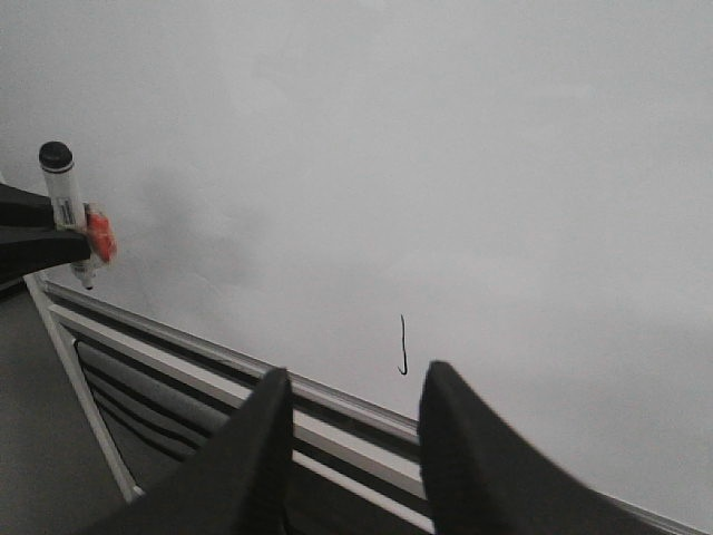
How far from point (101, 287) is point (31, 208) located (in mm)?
353

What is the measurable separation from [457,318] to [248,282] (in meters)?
0.19

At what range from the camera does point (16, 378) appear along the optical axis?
86.6 cm

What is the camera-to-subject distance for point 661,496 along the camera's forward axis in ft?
0.96

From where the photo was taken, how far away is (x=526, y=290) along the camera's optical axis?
289mm

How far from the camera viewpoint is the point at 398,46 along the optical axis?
0.906 feet

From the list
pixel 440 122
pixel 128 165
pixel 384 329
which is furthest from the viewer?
pixel 128 165

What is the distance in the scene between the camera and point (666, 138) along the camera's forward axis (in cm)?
22.2

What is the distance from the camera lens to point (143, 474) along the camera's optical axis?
2.830 feet

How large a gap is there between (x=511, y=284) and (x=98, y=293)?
20.88 inches

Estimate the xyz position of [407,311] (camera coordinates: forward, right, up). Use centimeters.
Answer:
(34.9, 3.0, -3.6)

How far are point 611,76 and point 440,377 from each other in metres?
0.18

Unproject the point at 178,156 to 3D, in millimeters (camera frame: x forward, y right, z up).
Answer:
(430, -143, 78)

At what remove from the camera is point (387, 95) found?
29.2 centimetres

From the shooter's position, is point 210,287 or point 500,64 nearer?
point 500,64

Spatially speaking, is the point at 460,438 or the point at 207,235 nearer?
the point at 460,438

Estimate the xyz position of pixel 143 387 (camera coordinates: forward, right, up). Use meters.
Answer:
(0.696, -0.276, -0.166)

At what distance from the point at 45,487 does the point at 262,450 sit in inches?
42.08

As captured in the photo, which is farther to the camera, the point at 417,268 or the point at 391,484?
the point at 391,484

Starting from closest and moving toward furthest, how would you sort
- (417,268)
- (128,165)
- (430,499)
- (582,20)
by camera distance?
(430,499) < (582,20) < (417,268) < (128,165)

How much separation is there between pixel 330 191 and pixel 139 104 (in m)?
0.19

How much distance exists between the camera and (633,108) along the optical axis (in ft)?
0.74

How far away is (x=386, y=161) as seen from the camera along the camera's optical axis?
1.016 feet
